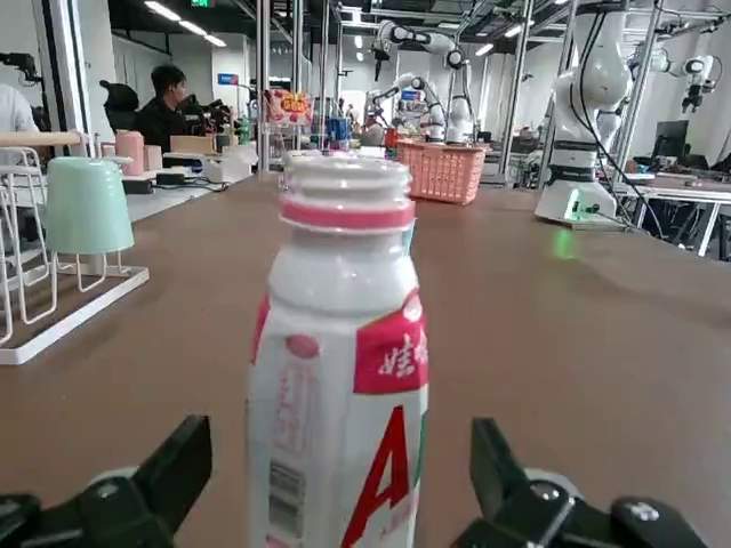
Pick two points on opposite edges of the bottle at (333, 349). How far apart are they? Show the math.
Real span ≈ 5.2 cm
Opposite edges: (252, 349), (427, 349)
Apparent span = 427 - 252 = 175 px
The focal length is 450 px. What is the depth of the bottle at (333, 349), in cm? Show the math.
Depth = focal length · real span / apparent span = 450 · 5.2 / 175 = 13.4 cm
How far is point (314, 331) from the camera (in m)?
0.121
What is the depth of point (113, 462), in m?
0.272
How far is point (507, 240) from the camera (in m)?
0.937
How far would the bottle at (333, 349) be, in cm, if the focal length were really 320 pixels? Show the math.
Depth = focal length · real span / apparent span = 320 · 5.2 / 175 = 9.5 cm
